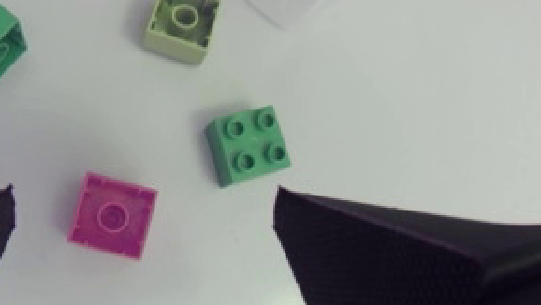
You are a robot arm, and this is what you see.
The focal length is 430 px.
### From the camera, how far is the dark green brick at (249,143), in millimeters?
200 millimeters

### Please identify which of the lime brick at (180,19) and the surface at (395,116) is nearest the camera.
the lime brick at (180,19)

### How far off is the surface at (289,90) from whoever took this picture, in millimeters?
235 millimeters

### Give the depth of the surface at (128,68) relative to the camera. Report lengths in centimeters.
20.3 centimeters

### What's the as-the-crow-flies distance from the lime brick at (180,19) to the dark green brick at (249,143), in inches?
2.8 inches

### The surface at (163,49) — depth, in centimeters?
20.2 centimeters

